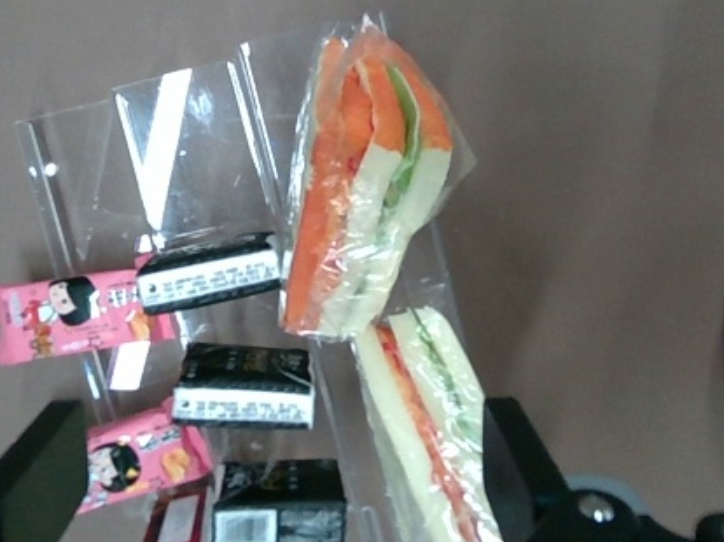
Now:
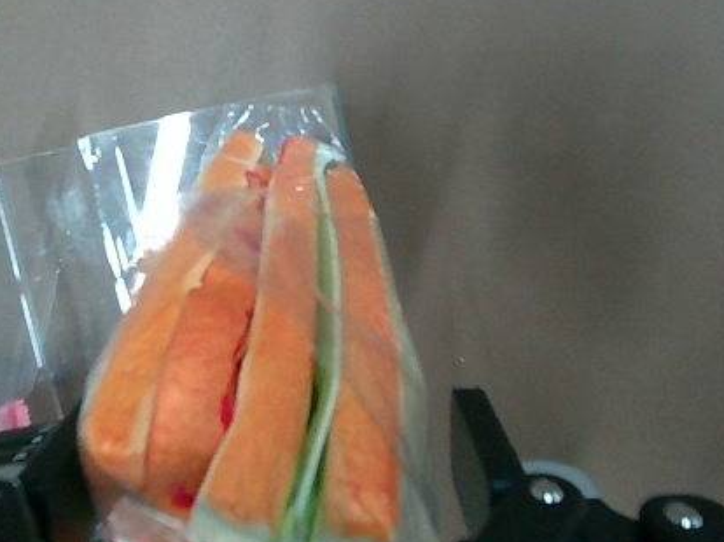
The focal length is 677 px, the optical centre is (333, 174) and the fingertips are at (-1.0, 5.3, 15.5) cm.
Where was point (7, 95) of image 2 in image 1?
[127, 44]
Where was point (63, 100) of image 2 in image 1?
[168, 47]
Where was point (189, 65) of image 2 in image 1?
[258, 21]
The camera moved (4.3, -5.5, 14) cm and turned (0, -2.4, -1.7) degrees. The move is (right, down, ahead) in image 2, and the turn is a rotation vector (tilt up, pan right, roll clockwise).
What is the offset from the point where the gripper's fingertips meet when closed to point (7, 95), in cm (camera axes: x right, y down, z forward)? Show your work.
Same point in image 1: (127, 44)
Lens distortion: small
Corrected for the turn = (127, 44) rotated by (0, 2.4, 1.7) degrees = (161, 40)
Shift in x = 161 - 7 = 154 px
Pixels from centre = 161 - 333 = -172 px
Depth = (focal length * move right - pixels from centre * move ahead) / shift = (677 * 4.3 - (-172) * 14) / 154 = (2911.1 - (-2408)) / 154 = 5319.1 / 154 = 34.5 cm
Right of the camera = (x - centre x) * depth / focal length = (7 - 333) * 34.5 / 677 = -16.6 cm
Down from the camera = (y - centre y) * depth / focal length = (95 - 174) * 34.5 / 677 = -4.0 cm
Offset = (right, down, depth) - fingertips = (-16.6, -4.0, 34.5) - (-1.0, 5.3, 15.5) = (-15.6, -9.3, 19.0) cm
Between the fingers? no
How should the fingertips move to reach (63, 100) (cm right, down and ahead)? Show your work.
Same point in image 1: (168, 47)
Lens distortion: small
Corrected for the turn = (168, 47) rotated by (0, 2.4, 1.7) degrees = (202, 44)
Shift in x = 202 - 63 = 139 px
Pixels from centre = 202 - 333 = -131 px
Depth = (focal length * move right - pixels from centre * move ahead) / shift = (677 * 4.3 - (-131) * 14) / 139 = (2911.1 - (-1834)) / 139 = 4745.1 / 139 = 34.1 cm
Right of the camera = (x - centre x) * depth / focal length = (63 - 333) * 34.1 / 677 = -13.6 cm
Down from the camera = (y - centre y) * depth / focal length = (100 - 174) * 34.1 / 677 = -3.7 cm
Offset = (right, down, depth) - fingertips = (-13.6, -3.7, 34.1) - (-1.0, 5.3, 15.5) = (-12.6, -9.0, 18.6) cm
Between the fingers? no
